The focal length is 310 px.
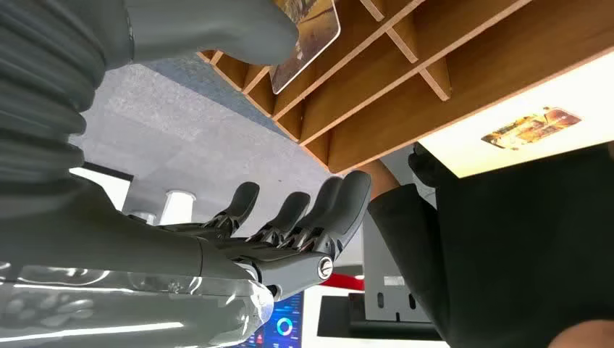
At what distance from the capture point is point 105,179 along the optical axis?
1.488m
